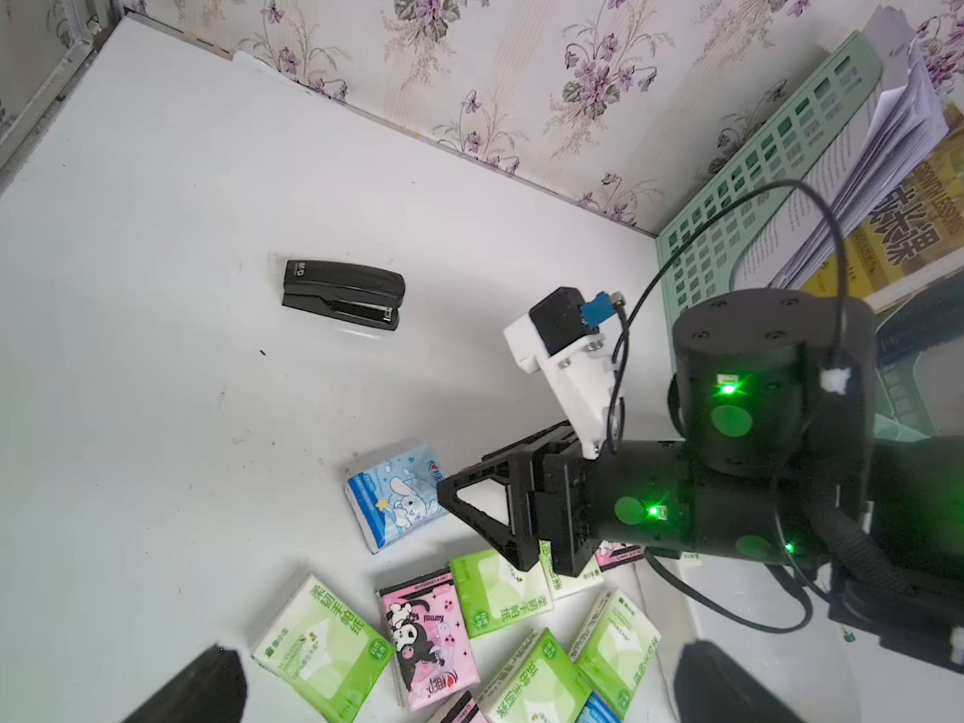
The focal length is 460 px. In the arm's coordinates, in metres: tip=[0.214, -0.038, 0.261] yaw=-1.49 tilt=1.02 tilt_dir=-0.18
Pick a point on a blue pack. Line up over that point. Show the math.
Blue pack: pixel (395, 501)
Where the gripper would land: (321, 669)
Gap right in the picture: about 0.040 m
Gap up in the picture: about 0.103 m
Picture right, in the arm's axes = (cos(yaw), sin(yaw)) = (cos(-1.49), sin(-1.49)) = (0.081, -0.997)
Picture up, in the arm's axes = (-sin(yaw), cos(yaw)) = (0.997, 0.081)
Move = gap right * picture right + gap up * picture up = 0.040 * (0.081, -0.997) + 0.103 * (0.997, 0.081) = (0.106, -0.032) m
New position = tip + move = (0.214, -0.038) + (0.106, -0.032) = (0.320, -0.070) m
Length of the move = sqrt(0.106^2 + (-0.032)^2) = 0.111 m
Lined up already (within 0.02 m)? 0.111 >= 0.02, so no
